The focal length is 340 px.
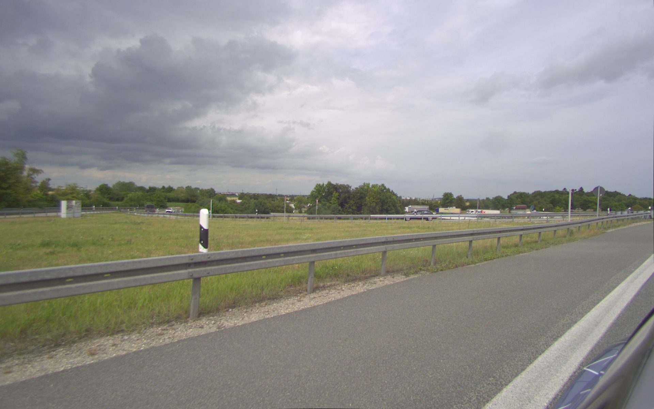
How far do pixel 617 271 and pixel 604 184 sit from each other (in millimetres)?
22684

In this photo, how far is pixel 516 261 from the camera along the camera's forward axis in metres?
8.59

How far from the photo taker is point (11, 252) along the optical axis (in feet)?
32.5

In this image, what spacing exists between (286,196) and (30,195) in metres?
50.7

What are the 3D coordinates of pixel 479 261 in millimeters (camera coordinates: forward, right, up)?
(8671, 4029, -1511)

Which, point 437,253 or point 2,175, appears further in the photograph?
point 2,175

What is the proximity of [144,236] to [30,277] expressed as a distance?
749cm

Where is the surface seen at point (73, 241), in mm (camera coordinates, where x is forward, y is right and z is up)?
(11701, -8613, -1357)

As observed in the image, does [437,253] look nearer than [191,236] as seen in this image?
Yes

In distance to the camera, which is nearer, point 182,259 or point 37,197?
point 182,259

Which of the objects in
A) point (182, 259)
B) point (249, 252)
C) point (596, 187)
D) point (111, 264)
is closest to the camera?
point (111, 264)

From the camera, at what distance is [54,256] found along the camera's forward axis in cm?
937

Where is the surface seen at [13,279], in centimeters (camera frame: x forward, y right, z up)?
(666, -608, -149)

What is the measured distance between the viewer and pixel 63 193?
249 feet

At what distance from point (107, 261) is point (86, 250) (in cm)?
270

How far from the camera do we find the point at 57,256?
945 cm

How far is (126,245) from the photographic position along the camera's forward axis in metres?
11.8

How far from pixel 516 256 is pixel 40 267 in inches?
481

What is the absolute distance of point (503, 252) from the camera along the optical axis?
1014cm

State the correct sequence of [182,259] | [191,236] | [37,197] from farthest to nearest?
[37,197] > [191,236] > [182,259]

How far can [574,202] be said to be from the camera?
22774 mm

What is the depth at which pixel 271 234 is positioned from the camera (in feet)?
54.6

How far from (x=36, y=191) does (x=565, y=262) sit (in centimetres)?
8384
